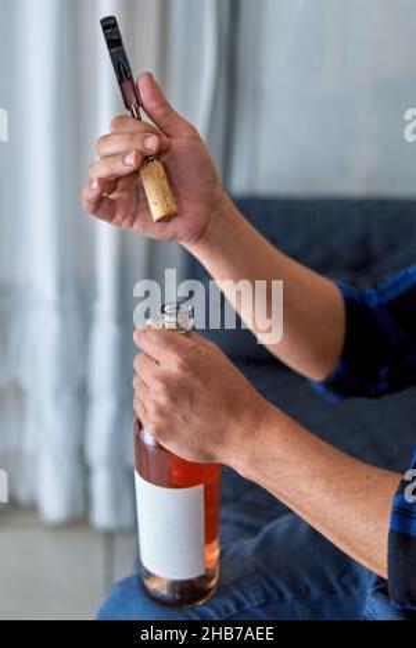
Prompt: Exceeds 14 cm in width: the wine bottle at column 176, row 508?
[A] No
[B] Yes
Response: A

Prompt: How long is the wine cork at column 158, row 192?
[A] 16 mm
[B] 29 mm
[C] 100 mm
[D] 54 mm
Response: D

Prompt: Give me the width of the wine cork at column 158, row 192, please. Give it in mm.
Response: 22 mm

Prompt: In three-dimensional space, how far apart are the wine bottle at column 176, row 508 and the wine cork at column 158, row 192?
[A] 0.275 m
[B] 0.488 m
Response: A

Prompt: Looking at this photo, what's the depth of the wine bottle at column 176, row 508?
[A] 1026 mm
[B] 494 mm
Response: A

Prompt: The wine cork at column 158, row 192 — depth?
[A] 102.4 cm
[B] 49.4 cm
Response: A

